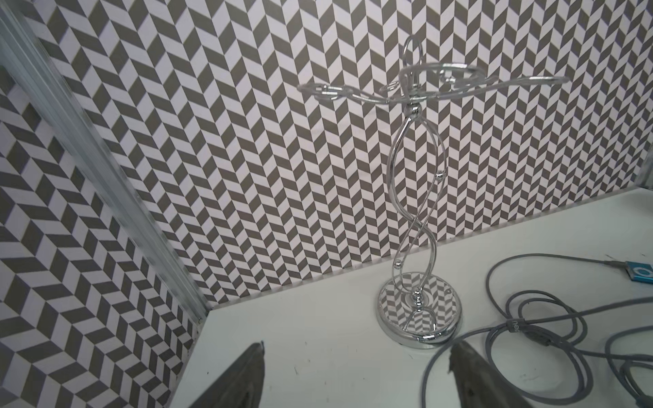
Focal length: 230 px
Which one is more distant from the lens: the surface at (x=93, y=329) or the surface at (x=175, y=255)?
the surface at (x=175, y=255)
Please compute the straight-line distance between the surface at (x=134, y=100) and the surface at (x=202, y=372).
42.2 cm
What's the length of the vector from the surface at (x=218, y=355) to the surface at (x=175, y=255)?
19.9 cm
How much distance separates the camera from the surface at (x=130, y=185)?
38.9 cm
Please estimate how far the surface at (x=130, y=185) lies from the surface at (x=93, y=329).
21.0 cm
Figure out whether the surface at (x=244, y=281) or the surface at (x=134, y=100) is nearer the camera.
the surface at (x=134, y=100)
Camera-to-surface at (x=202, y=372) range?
38.7 cm
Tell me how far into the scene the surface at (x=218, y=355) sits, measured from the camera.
41.1 cm
